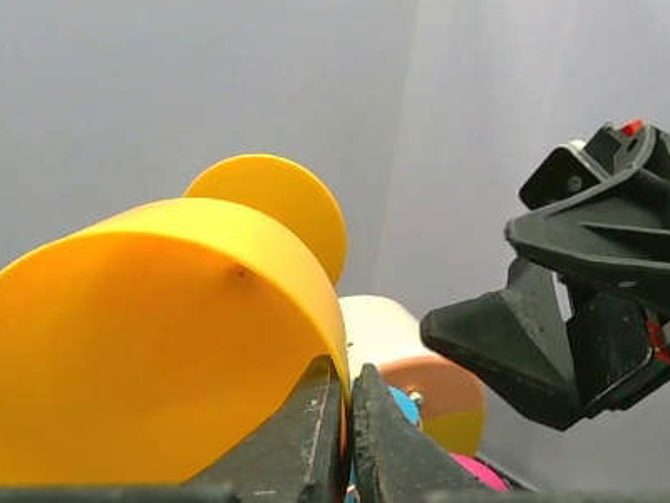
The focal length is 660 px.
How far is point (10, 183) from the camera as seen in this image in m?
0.658

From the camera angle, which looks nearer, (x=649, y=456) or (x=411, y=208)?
(x=649, y=456)

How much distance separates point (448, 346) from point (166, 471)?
117mm

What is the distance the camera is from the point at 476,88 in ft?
2.922

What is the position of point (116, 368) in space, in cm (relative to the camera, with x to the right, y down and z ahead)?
(-5.5, 2.9, 16.4)

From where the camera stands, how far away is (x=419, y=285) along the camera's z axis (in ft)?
3.416

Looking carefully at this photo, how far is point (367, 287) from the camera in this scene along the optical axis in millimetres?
1110

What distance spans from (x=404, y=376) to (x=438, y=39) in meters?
0.485

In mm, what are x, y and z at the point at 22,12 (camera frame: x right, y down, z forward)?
(-283, -216, 615)

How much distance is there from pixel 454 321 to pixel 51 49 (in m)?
0.549

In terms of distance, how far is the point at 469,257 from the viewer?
3.129 feet

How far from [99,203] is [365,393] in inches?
26.35

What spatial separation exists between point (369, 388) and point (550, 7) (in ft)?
2.558

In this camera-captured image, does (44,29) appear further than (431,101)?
No

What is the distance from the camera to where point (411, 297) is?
3.475ft

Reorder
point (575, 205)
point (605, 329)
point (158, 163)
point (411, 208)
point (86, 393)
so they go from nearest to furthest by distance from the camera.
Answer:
point (86, 393)
point (575, 205)
point (605, 329)
point (158, 163)
point (411, 208)

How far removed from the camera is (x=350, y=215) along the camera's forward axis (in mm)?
1020

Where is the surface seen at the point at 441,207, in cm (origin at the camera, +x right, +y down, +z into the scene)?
(15.8, -6.5, 97.9)

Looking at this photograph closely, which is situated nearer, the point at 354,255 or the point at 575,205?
the point at 575,205

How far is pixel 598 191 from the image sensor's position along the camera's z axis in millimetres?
241

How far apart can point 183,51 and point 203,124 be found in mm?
87

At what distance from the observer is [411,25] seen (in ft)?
3.110

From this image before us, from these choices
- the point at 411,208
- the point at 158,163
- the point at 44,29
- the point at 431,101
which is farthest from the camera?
the point at 411,208
